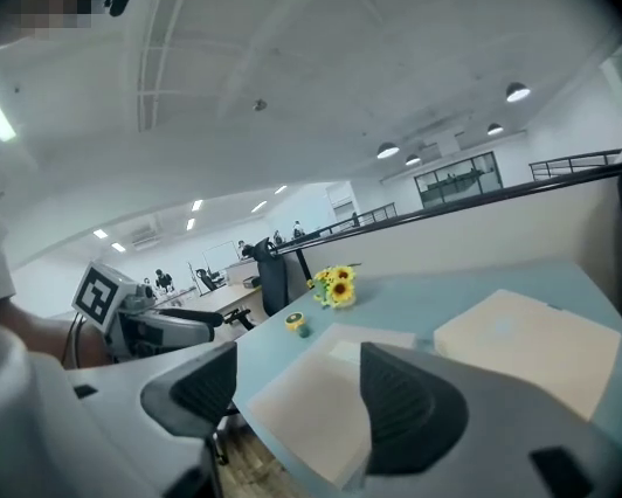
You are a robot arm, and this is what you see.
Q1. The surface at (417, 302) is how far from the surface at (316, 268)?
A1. 71.6 cm

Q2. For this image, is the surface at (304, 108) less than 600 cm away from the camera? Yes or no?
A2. yes

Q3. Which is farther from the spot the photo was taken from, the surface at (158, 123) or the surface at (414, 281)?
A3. the surface at (158, 123)

